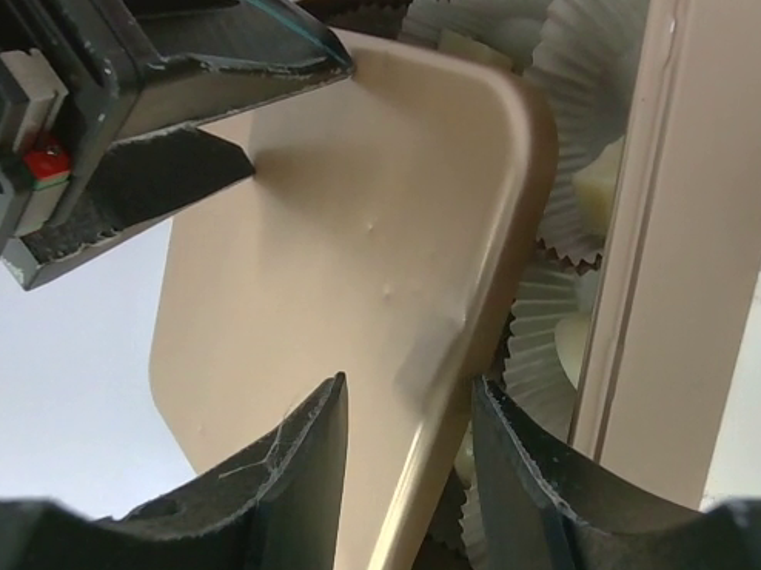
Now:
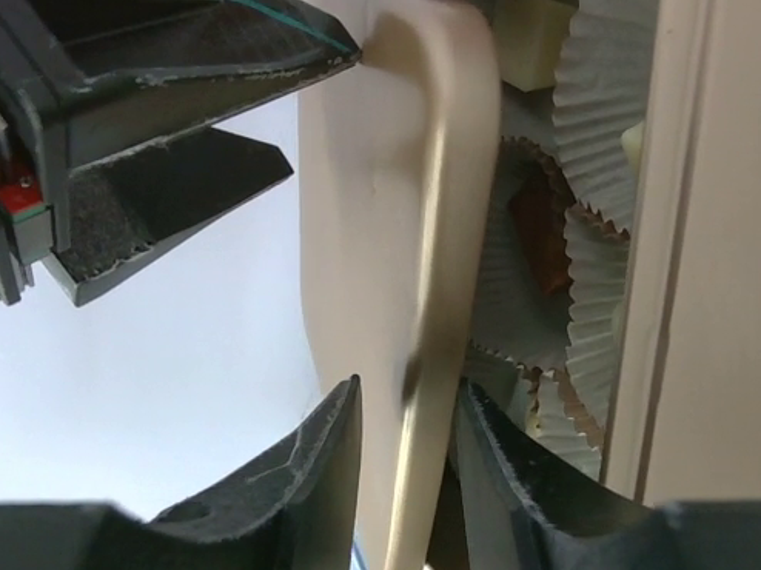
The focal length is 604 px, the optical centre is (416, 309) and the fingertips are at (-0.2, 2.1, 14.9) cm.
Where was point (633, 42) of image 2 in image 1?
[570, 96]
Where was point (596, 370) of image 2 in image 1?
[534, 379]
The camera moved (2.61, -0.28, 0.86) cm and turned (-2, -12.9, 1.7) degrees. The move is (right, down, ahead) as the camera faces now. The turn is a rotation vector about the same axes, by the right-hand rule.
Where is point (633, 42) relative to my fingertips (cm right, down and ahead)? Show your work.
In image 1: (570, 96)
Lens distortion: small
Without the rotation = (570, 96) rotated by (2, 12.9, -1.7) degrees = (722, 45)
Shift in x = 722 − 633 = 89 px
Pixels from centre = 722 − 416 = 306 px
Depth = (focal length × move right − pixels from centre × move ahead) ÷ shift = (604 × 2.61 − 306 × 0.86) ÷ 89 = (1576.44 − 263.16) ÷ 89 = 1313.28 ÷ 89 = 14.8 cm
Right of the camera = (x − centre x) × depth ÷ focal length = (633 − 416) × 14.8 ÷ 604 = 5.3 cm
Down from the camera = (y − centre y) × depth ÷ focal length = (42 − 309) × 14.8 ÷ 604 = -6.5 cm
Offset = (right, down, depth) − fingertips = (5.3, -6.5, 14.8) − (-0.2, 2.1, 14.9) = (5.5, -8.6, -0.1) cm
Between the fingers? no
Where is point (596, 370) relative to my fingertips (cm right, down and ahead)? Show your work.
In image 1: (534, 379)
Lens distortion: small
Without the rotation = (534, 379) rotated by (2, 12.9, -1.7) degrees = (686, 356)
Shift in x = 686 − 596 = 90 px
Pixels from centre = 686 − 416 = 270 px
Depth = (focal length × move right − pixels from centre × move ahead) ÷ shift = (604 × 2.61 − 270 × 0.86) ÷ 90 = (1576.44 − 232.2) ÷ 90 = 1344.24 ÷ 90 = 14.9 cm
Right of the camera = (x − centre x) × depth ÷ focal length = (596 − 416) × 14.9 ÷ 604 = 4.4 cm
Down from the camera = (y − centre y) × depth ÷ focal length = (370 − 309) × 14.9 ÷ 604 = 1.5 cm
Offset = (right, down, depth) − fingertips = (4.4, 1.5, 14.9) − (-0.2, 2.1, 14.9) = (4.6, -0.6, 0.0) cm
Between the fingers? maybe
